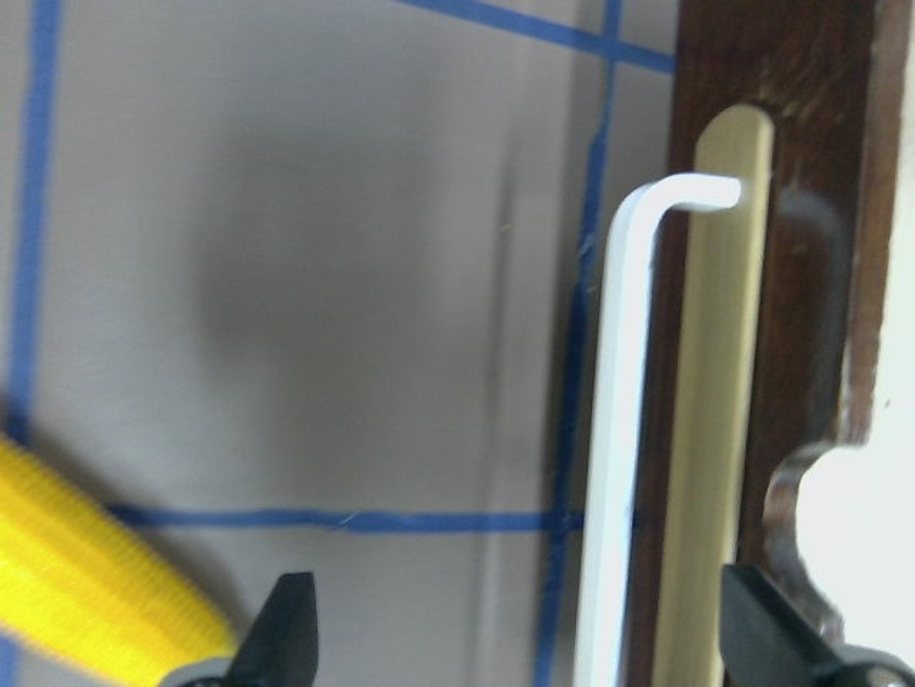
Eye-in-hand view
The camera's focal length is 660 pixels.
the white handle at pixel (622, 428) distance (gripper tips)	5.2 cm
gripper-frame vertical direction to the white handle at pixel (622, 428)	up
